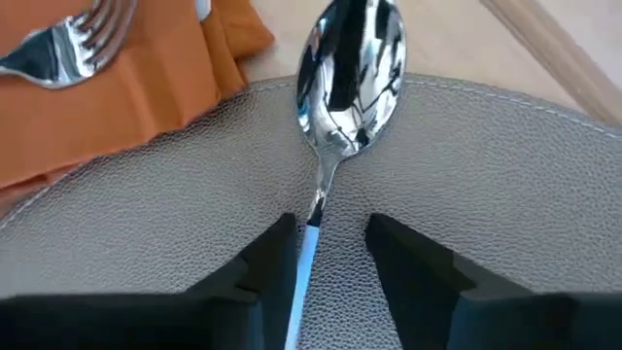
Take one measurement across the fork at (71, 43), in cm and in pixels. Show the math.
Physical span: about 2.0 cm
Edge pixels: (61, 22), (88, 77)
Span in the image = sqrt((88 - 61)^2 + (77 - 22)^2) = 61 px
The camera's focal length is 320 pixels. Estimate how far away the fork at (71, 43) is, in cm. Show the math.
Depth = focal length * physical span / span in the image = 320 * 2.0 / 61 = 10.5 cm
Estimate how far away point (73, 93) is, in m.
0.105
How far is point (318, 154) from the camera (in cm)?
10.2
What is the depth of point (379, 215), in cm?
10.0
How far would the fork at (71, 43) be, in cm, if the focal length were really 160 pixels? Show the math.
Depth = focal length * physical span / span in the image = 160 * 2.0 / 61 = 5.2 cm
